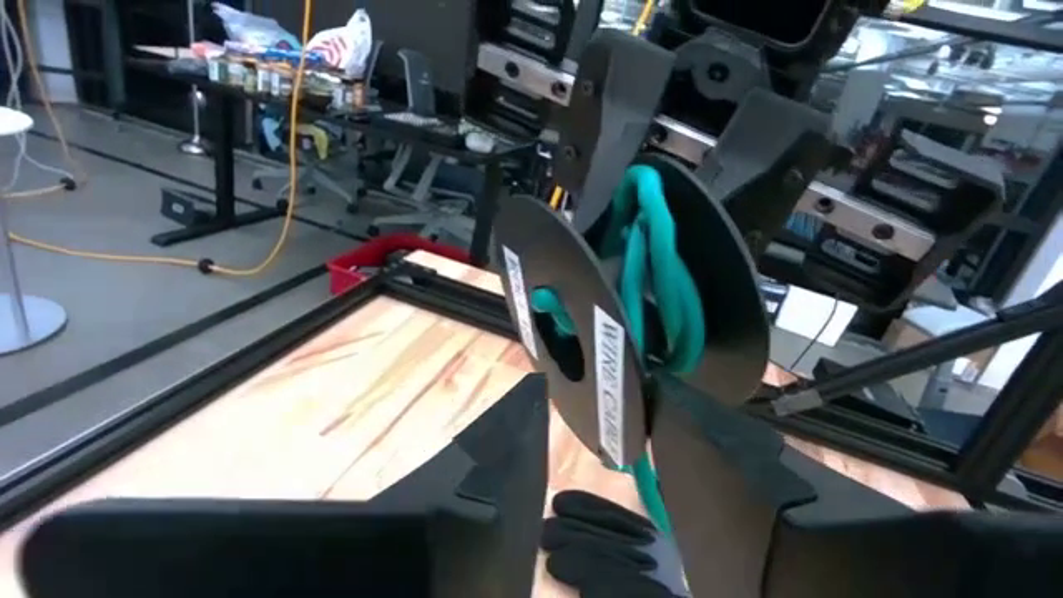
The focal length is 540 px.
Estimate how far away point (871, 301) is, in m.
0.192
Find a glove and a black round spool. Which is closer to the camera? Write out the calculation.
Glove: at (615, 558), depth ≈ 38.1 cm
Black round spool: at (537, 240), depth ≈ 12.1 cm
Depths: 12.1 < 38.1
Closer to the camera: black round spool
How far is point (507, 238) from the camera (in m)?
0.136
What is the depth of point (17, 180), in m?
2.714
